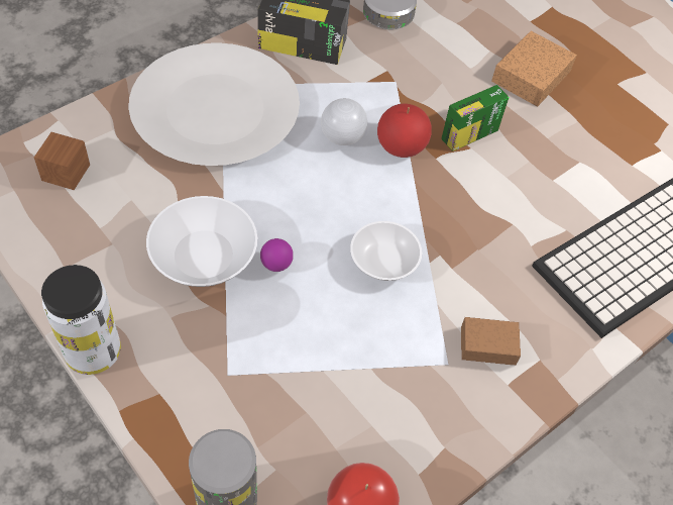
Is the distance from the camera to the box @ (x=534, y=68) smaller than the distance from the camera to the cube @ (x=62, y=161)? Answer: No
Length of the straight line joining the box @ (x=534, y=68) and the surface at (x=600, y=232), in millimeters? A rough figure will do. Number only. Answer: 299
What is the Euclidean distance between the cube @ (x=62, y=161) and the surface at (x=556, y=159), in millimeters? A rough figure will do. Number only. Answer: 696
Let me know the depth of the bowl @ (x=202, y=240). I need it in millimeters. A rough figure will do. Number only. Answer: 1119
